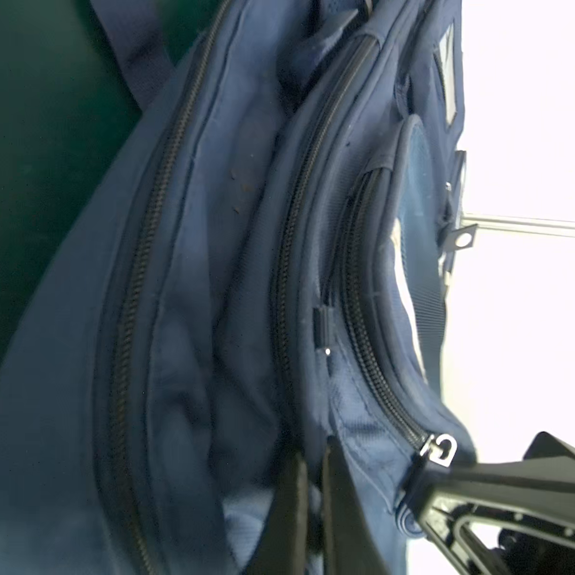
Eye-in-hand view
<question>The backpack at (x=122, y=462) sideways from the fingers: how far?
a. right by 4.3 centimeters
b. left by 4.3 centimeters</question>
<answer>b. left by 4.3 centimeters</answer>
